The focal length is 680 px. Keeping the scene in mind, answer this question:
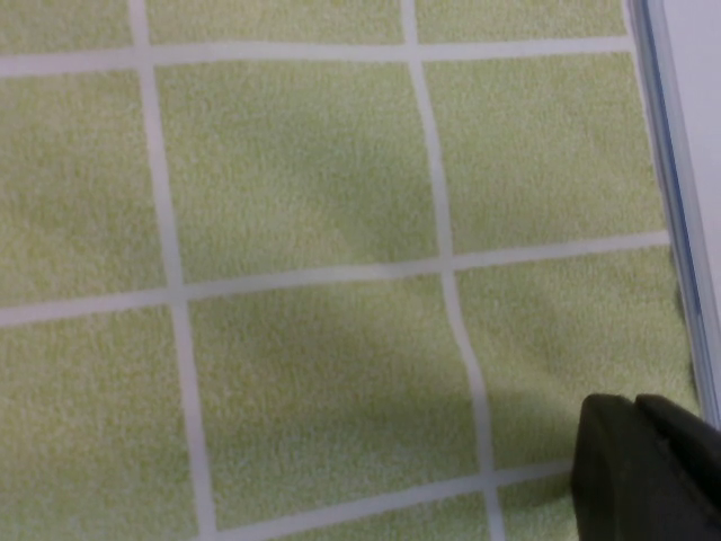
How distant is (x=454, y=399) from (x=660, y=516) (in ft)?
0.174

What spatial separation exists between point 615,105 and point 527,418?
0.067m

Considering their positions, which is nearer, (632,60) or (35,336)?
(35,336)

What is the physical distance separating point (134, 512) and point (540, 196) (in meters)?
0.094

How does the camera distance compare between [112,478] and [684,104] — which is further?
[684,104]

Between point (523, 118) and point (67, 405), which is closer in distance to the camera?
point (67, 405)

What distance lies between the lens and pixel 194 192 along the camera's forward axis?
122mm

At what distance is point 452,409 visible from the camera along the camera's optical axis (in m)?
0.126

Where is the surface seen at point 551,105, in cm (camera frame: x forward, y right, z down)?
(13.9, 3.9, -3.5)

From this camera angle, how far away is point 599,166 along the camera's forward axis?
0.139m

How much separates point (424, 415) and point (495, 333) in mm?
21

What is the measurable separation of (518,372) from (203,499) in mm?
62

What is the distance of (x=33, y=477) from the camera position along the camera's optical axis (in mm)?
111

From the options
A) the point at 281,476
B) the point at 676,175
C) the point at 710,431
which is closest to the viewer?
the point at 710,431

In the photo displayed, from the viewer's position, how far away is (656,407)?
106 mm

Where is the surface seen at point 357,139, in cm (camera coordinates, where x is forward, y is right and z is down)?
(12.9, 0.0, -2.7)

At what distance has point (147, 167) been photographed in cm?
12.0

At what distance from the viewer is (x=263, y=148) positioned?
125 millimetres

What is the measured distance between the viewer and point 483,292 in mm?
131

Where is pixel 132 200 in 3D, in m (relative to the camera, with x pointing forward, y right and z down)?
(0.119, -0.039, -0.014)

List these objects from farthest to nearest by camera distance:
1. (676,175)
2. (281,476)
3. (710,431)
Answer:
(676,175) > (281,476) > (710,431)

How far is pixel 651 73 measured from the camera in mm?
145
